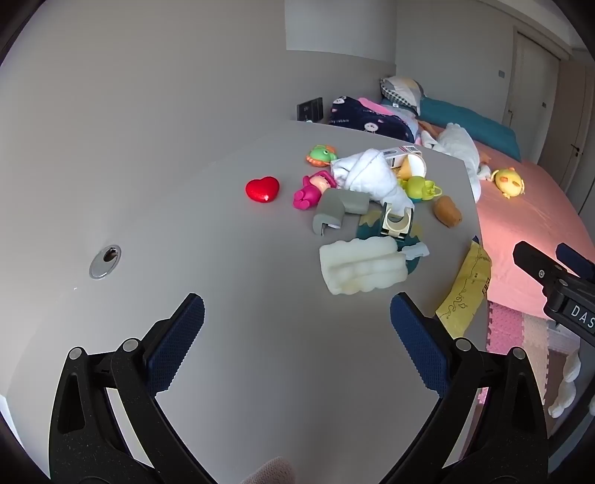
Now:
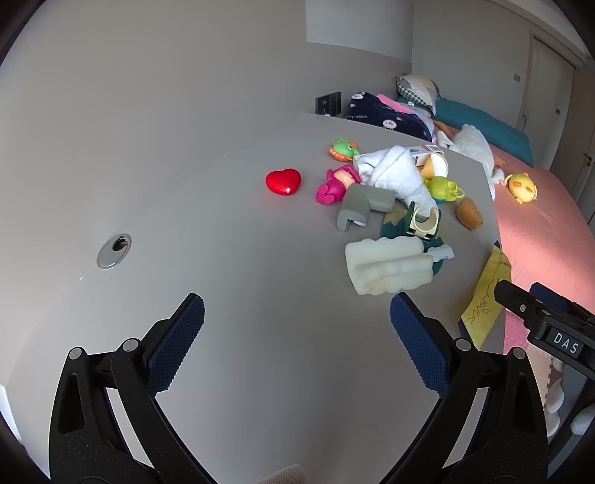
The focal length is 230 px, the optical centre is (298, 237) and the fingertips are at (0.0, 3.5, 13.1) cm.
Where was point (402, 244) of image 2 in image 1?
[375, 244]
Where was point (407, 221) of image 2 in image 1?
[381, 221]
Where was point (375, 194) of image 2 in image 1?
[349, 198]
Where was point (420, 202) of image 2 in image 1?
[393, 202]
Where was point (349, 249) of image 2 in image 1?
[323, 251]
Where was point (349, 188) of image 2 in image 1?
[325, 193]
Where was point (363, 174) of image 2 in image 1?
[339, 178]
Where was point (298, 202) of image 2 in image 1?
[276, 208]
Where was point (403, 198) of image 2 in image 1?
[378, 200]
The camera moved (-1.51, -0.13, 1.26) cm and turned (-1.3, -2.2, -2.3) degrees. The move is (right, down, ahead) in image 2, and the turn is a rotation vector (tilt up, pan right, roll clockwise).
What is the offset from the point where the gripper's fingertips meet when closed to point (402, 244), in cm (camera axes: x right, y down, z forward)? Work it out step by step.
In image 1: (375, 244)
Lens distortion: too large to triangulate
Depth ≈ 20.1 cm
Right of the camera ≈ 9.7 cm
Down from the camera ≈ 0.7 cm
From the fingertips = (right, down, depth) - fingertips = (9.7, 0.7, 20.1) - (0.0, 3.5, 13.1) = (9.7, -2.8, 7.0) cm
Is that point where the fingertips would close? no
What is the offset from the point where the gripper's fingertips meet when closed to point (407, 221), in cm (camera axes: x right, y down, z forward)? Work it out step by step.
In image 1: (381, 221)
Lens distortion: too large to triangulate
Depth ≈ 22.5 cm
Right of the camera ≈ 11.6 cm
Down from the camera ≈ -1.7 cm
From the fingertips = (right, down, depth) - fingertips = (11.6, -1.7, 22.5) - (0.0, 3.5, 13.1) = (11.6, -5.2, 9.4) cm
Is that point where the fingertips would close? no
